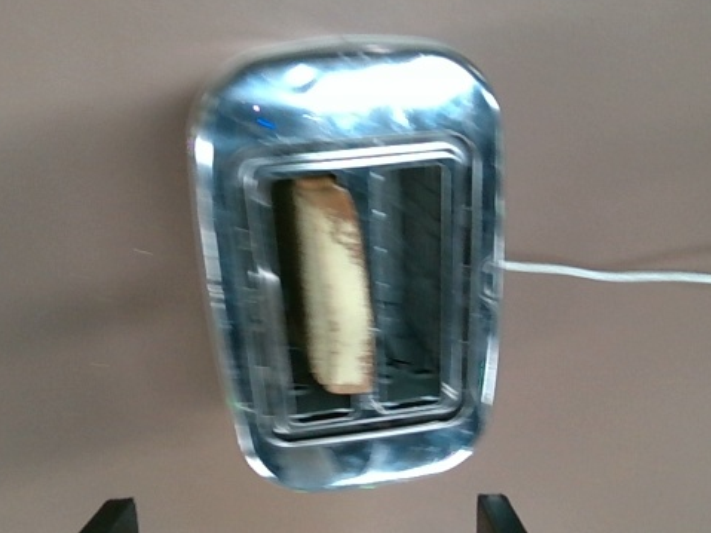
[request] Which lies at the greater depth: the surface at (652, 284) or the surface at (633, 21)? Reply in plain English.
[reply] That's the surface at (652, 284).
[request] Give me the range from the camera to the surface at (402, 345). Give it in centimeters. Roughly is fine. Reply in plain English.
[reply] Maybe 35 cm.
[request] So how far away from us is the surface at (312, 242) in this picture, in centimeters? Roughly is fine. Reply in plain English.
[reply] I'd estimate 28 cm.
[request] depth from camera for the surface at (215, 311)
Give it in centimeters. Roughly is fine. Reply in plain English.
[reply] I'd estimate 29 cm.
